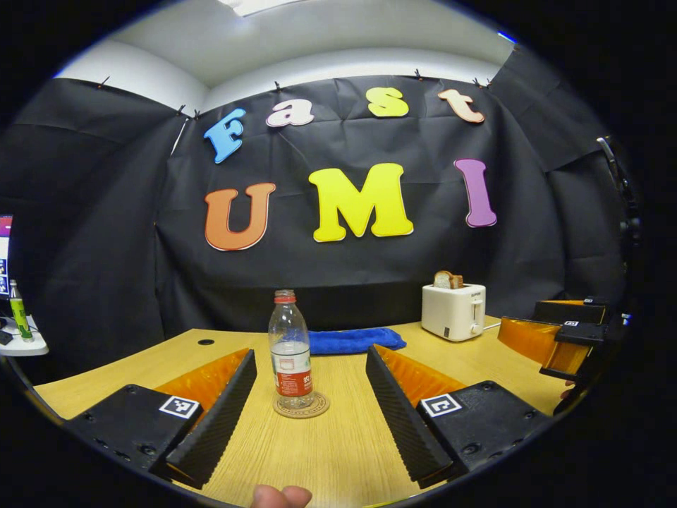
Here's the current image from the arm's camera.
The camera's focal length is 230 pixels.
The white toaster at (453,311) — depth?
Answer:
That's 490mm.
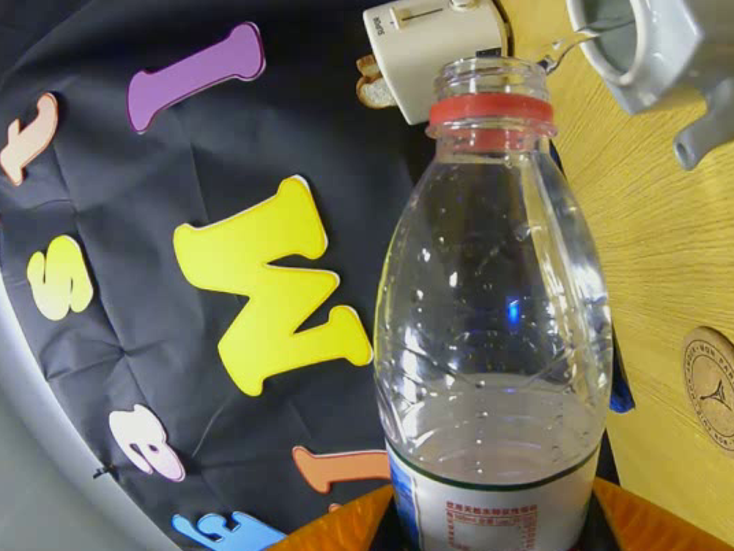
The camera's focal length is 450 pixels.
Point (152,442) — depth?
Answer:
That's 845mm.
